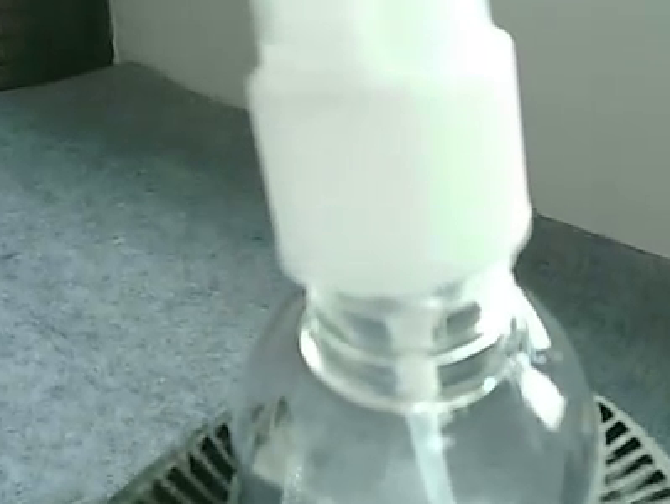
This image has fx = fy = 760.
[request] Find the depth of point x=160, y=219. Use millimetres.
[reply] 528 millimetres
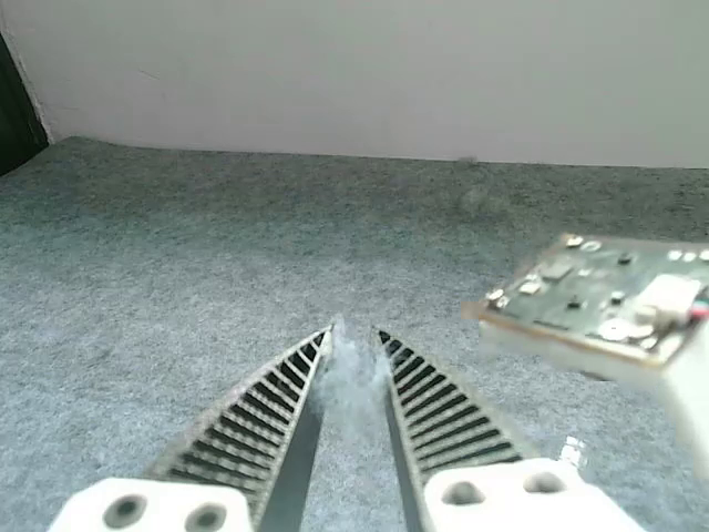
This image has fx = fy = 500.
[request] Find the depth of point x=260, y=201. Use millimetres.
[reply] 532 millimetres
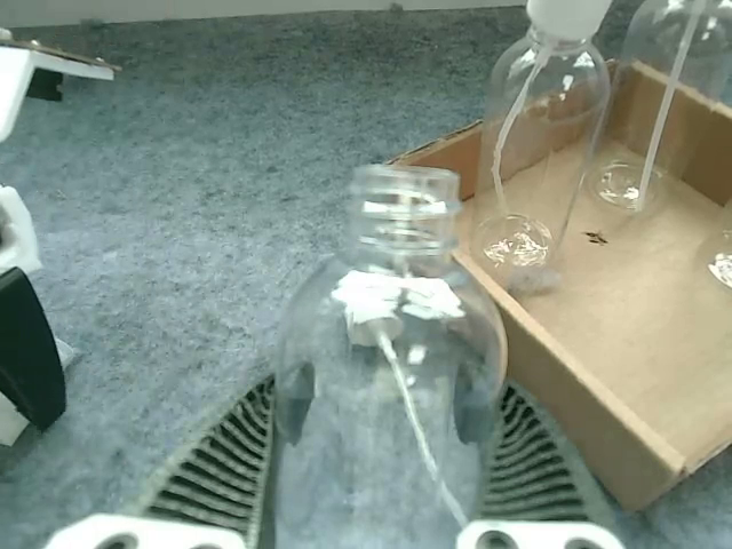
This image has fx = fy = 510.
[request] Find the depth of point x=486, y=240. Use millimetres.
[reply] 229 millimetres
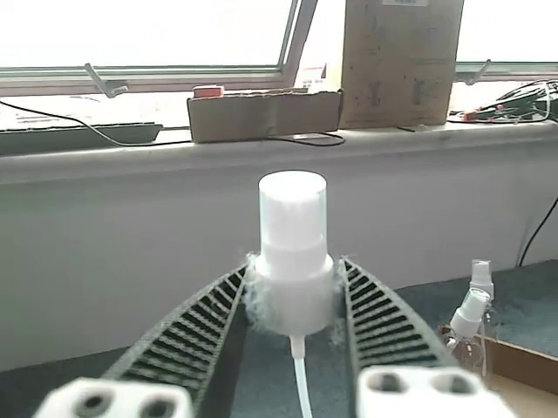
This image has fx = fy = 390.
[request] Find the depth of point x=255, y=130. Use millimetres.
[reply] 538 millimetres
